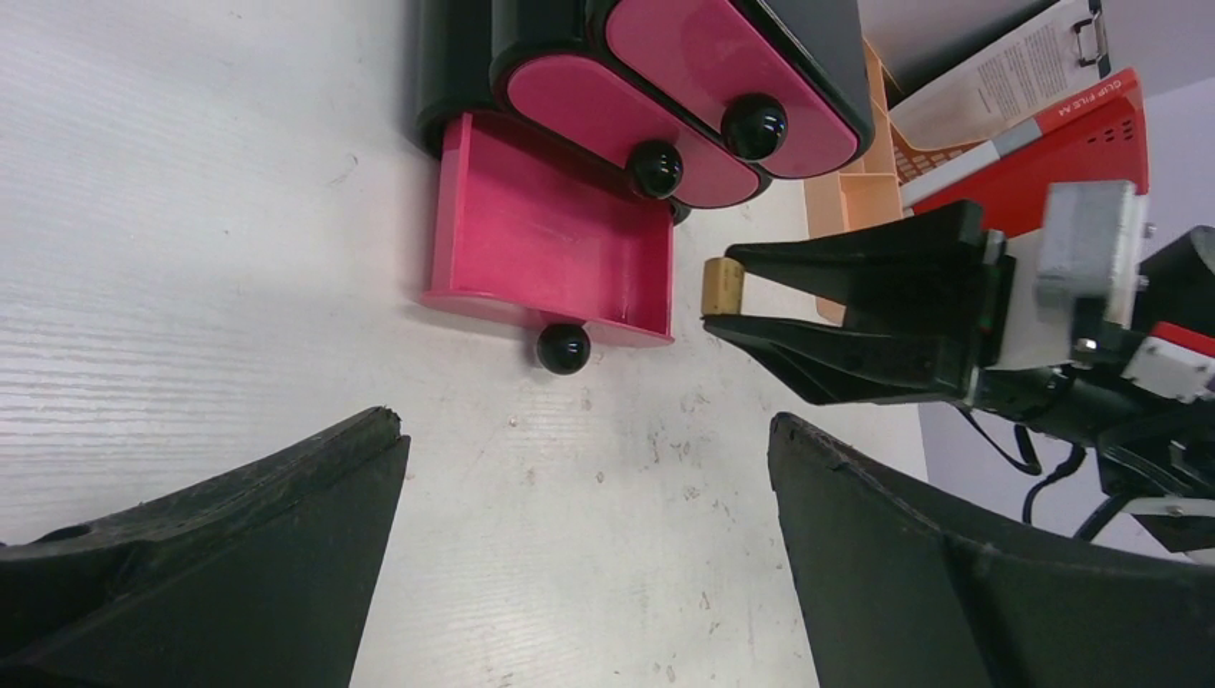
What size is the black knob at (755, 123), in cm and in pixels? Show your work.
Real size ~ 2.8 cm
Opposite edges: (755, 95), (755, 161)
Apparent size = 161 - 95 = 66 px
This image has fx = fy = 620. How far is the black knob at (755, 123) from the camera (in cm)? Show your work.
Depth = focal length * real size / apparent size = 620 * 2.8 / 66 = 26.3 cm
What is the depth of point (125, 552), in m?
0.065
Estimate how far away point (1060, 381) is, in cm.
28.7
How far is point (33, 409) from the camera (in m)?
0.199
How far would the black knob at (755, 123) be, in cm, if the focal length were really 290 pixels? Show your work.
Depth = focal length * real size / apparent size = 290 * 2.8 / 66 = 12.3 cm
